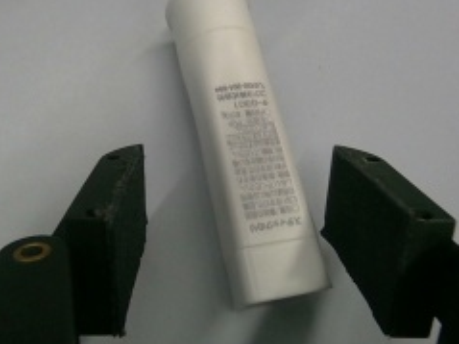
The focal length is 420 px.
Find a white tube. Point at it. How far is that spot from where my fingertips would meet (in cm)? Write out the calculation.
Where the fingertips would meet: pixel (239, 173), depth ≈ 11.2 cm
White tube: pixel (246, 145), depth ≈ 10.0 cm
Ahead = object depth − fingertip depth = 10.0 − 11.2 = -1.2 cm
Right of the fingertips ≈ 0.1 cm
Down from the fingertips ≈ -0.8 cm
Total distance = √(ahead² + right² + down²) = √((-1.2)² + 0.1² + (-0.8)²) = 1.4 cm
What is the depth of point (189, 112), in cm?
13.0
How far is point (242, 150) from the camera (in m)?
0.10
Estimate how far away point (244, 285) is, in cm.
8.8
